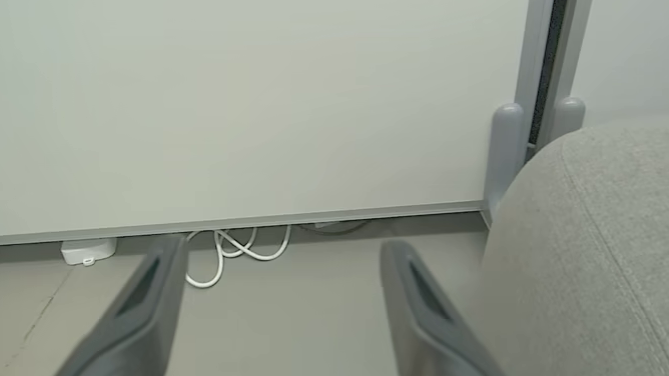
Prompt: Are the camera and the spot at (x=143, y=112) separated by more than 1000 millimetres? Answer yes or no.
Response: No.

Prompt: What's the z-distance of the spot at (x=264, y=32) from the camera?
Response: 631 millimetres.

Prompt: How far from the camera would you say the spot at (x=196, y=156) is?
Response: 727 millimetres.

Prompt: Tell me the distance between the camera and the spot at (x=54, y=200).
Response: 766 millimetres.

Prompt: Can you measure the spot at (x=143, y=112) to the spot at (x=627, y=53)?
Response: 649 millimetres.

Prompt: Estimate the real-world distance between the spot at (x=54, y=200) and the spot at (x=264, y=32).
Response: 453 millimetres.

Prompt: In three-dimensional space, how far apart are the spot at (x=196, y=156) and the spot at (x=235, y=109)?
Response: 101 millimetres.

